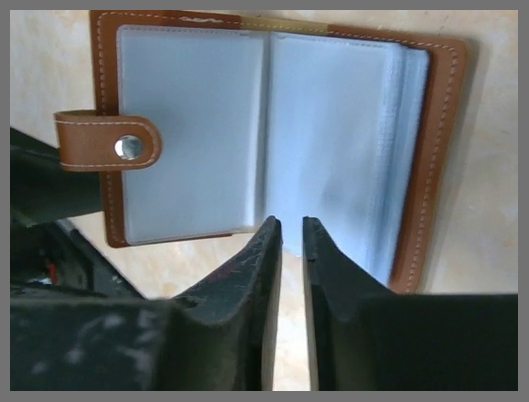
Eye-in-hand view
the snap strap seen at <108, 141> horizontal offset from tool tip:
7cm to the left.
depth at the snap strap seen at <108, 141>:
15cm.
